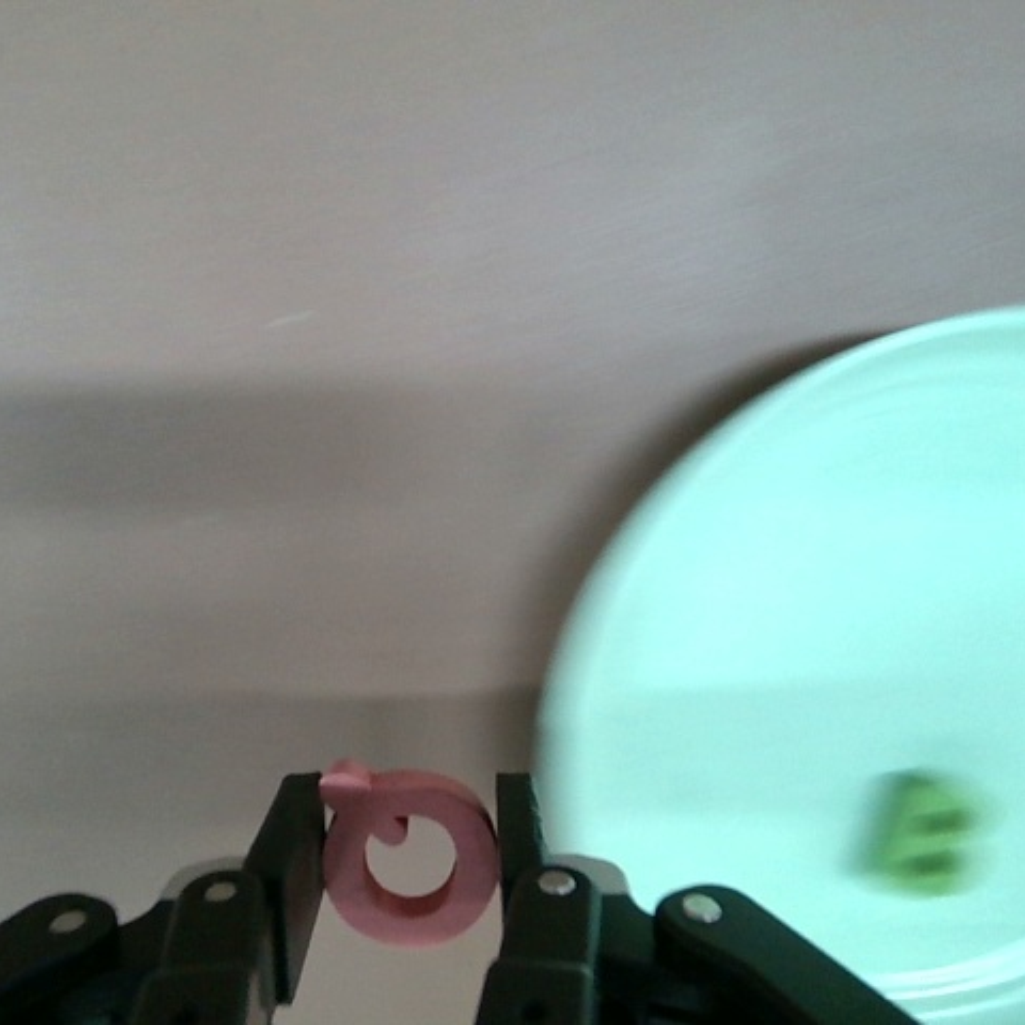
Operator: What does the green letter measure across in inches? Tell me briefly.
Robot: roughly 0.9 inches
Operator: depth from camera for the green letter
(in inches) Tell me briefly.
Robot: About 8.2 inches.
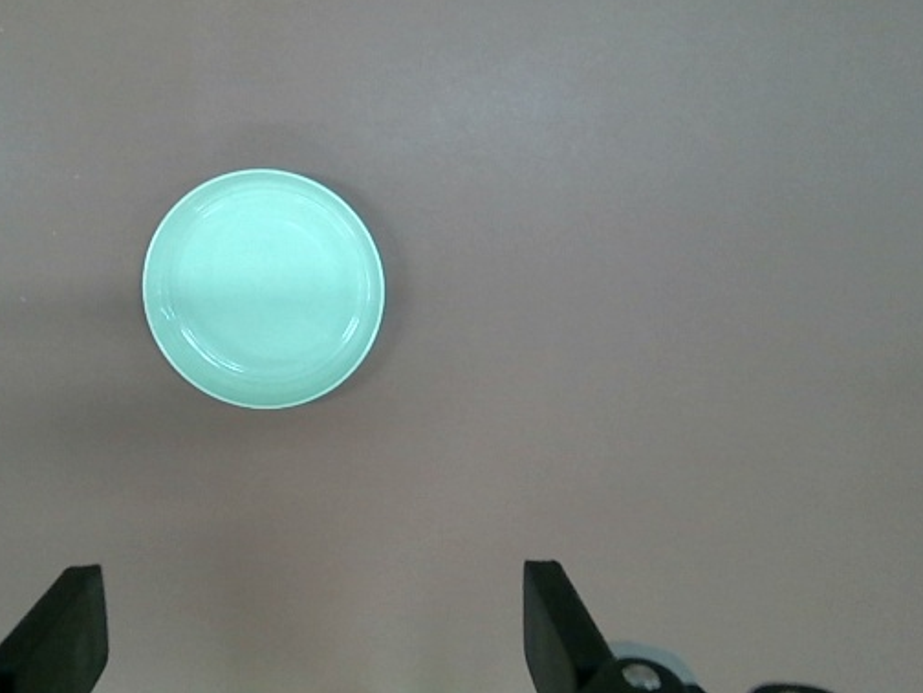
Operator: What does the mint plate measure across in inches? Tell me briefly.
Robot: roughly 7.8 inches
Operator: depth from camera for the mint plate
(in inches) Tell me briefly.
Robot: About 23.7 inches.
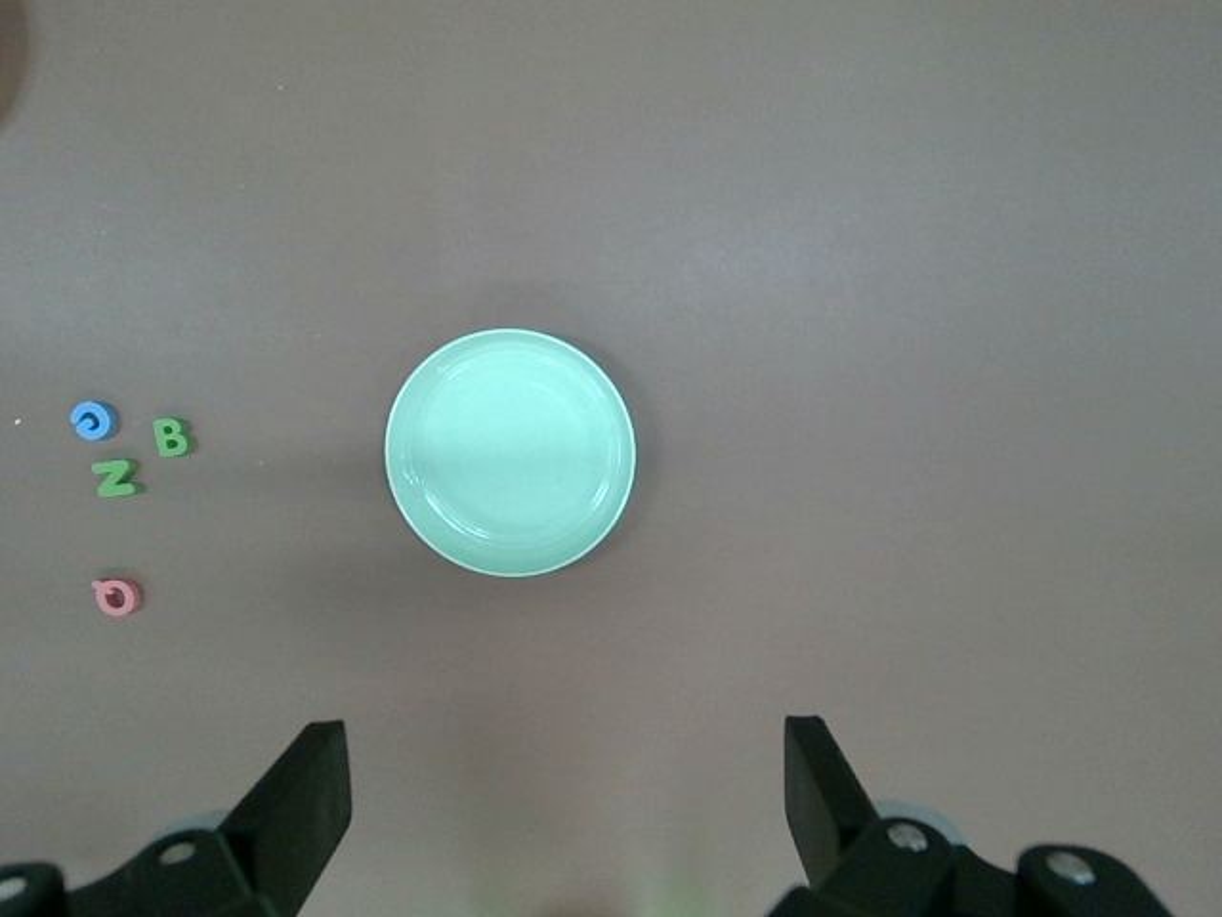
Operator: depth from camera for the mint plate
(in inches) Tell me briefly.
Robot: About 23.8 inches.
